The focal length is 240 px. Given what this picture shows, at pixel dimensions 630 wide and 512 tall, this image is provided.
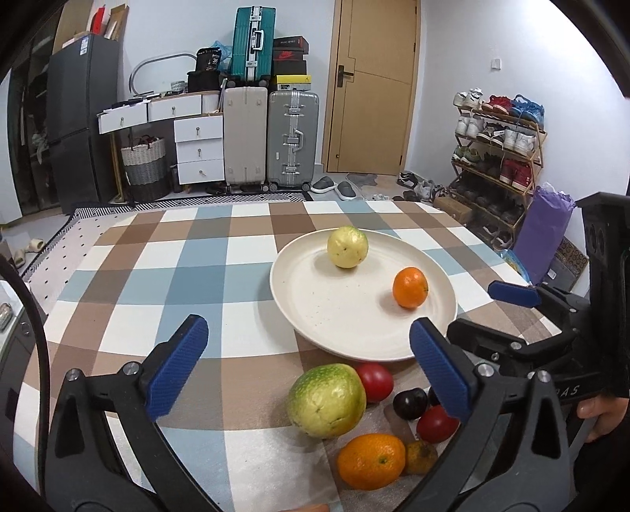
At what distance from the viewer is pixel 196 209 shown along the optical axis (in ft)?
1.469

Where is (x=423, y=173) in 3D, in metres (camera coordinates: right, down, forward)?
(1.290, -0.830, 2.397)

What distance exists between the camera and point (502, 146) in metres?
1.141

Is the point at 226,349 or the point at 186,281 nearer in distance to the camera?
the point at 226,349

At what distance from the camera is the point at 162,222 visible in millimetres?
395

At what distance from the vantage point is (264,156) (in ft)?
5.802

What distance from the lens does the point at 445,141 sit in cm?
197.5

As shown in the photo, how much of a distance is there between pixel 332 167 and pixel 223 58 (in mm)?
1547

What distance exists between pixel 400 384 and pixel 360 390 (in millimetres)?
73

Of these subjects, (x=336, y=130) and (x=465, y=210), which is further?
(x=336, y=130)

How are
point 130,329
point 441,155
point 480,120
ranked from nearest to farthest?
1. point 130,329
2. point 480,120
3. point 441,155

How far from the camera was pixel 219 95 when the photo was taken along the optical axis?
1471mm

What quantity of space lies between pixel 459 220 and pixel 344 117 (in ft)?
4.852

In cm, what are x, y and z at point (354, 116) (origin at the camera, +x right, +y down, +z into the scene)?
(46.4, -132.2, 216.9)

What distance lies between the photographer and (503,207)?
133.6 cm

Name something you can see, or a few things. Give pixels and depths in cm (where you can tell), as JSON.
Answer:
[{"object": "purple bag", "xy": [545, 236]}, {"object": "yellow-green guava", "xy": [347, 247], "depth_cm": 27.7}, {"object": "green guava", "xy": [325, 400], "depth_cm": 13.1}, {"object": "orange", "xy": [410, 287], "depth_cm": 23.7}, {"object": "cream plate", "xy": [334, 311], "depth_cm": 24.3}]

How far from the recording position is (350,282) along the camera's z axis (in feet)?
0.928

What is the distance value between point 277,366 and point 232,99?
1820 mm
